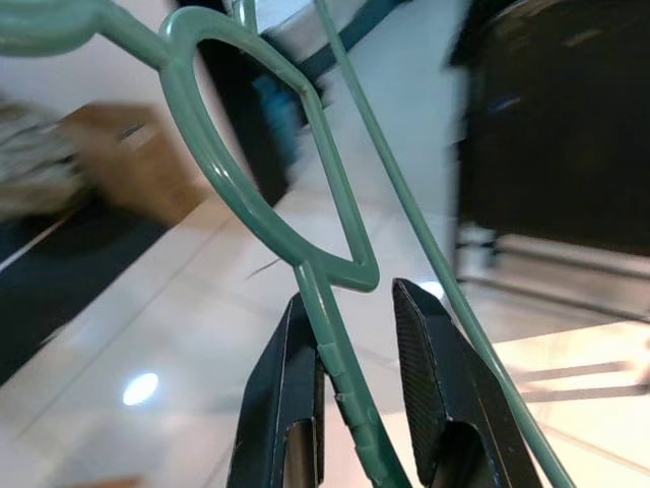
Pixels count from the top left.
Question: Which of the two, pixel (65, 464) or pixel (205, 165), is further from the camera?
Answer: pixel (65, 464)

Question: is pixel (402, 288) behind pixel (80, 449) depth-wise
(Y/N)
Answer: N

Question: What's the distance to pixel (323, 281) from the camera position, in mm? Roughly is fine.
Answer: 89 millimeters

